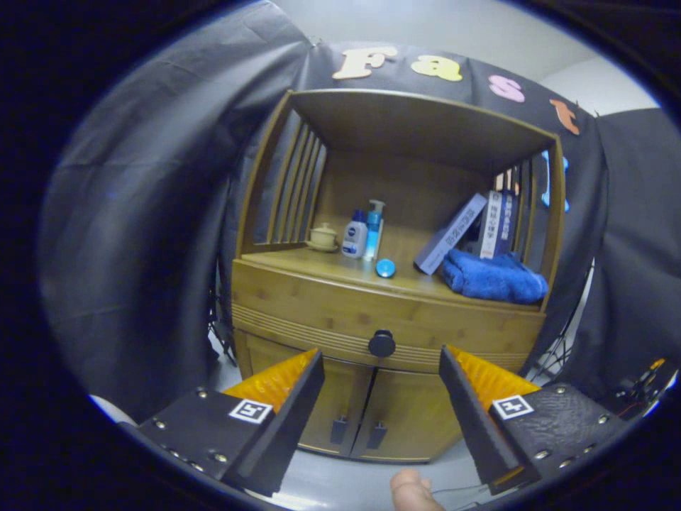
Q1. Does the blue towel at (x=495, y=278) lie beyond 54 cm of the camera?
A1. no

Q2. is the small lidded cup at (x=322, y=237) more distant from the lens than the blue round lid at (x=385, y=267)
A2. yes

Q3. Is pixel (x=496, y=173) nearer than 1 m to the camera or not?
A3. yes

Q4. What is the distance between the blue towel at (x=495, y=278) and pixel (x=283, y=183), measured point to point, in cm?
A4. 44.4

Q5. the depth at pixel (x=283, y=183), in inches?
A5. 18.1

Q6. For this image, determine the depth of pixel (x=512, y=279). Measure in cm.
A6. 28.0

